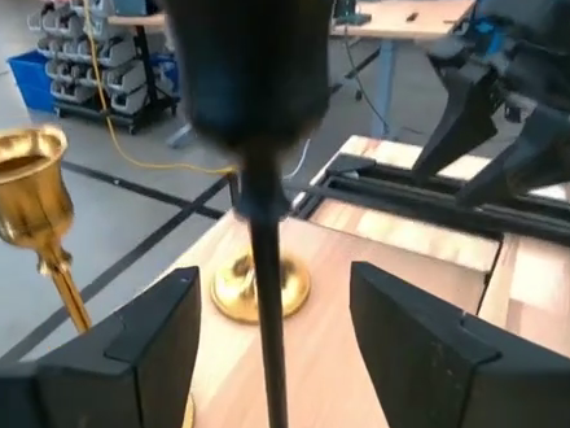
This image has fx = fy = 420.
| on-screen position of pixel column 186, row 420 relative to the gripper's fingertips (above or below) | below |
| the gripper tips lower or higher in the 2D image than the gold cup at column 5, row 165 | lower |
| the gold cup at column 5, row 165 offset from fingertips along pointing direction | 2.0 centimeters |
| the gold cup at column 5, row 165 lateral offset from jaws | 7.8 centimeters to the left |
